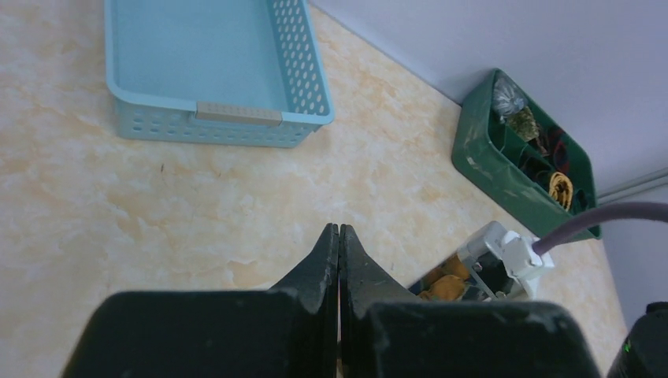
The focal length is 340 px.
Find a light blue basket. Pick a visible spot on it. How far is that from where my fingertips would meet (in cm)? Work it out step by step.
Where the fingertips would meet: at (339, 233), depth ≈ 14.9 cm
Light blue basket: at (217, 80), depth ≈ 41.0 cm
Ahead = object depth − fingertip depth = 41.0 − 14.9 = 26.1 cm
Right of the fingertips ≈ -14.8 cm
Down from the fingertips ≈ -15.0 cm
Total distance = √(ahead² + right² + down²) = √(26.1² + (-14.8)² + (-15.0)²) = 33.5 cm
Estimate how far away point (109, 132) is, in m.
0.324
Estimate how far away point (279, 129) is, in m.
0.369
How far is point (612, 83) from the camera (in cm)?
62.5
